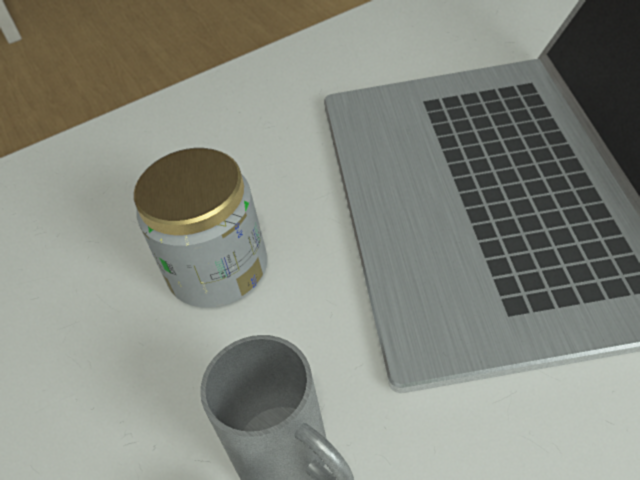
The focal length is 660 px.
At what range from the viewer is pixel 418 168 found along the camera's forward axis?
59.8cm

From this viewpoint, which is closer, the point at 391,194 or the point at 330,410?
the point at 330,410

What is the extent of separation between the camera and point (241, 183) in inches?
18.98

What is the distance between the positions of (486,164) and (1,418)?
44.6cm

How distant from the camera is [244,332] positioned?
20.33 inches

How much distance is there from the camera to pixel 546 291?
496 millimetres

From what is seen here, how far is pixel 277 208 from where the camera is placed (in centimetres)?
60.1

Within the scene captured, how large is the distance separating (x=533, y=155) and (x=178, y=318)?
1.120 feet

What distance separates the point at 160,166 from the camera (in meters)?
0.50

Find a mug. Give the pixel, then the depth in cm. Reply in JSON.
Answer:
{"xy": [263, 400], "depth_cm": 45.5}

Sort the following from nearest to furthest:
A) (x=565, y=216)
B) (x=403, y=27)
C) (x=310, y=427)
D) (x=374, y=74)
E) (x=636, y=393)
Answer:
1. (x=310, y=427)
2. (x=636, y=393)
3. (x=565, y=216)
4. (x=374, y=74)
5. (x=403, y=27)

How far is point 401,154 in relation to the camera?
2.010 feet

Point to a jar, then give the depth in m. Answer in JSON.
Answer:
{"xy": [201, 226], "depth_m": 0.464}

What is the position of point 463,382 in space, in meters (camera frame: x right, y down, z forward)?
(0.101, 0.101, 0.466)

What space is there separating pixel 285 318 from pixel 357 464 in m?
0.13

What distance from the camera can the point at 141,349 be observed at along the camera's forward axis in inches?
20.32

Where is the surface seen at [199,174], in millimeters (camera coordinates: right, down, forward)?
(-89, -48, 488)

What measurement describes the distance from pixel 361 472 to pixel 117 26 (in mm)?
1901

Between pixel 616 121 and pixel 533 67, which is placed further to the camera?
pixel 533 67
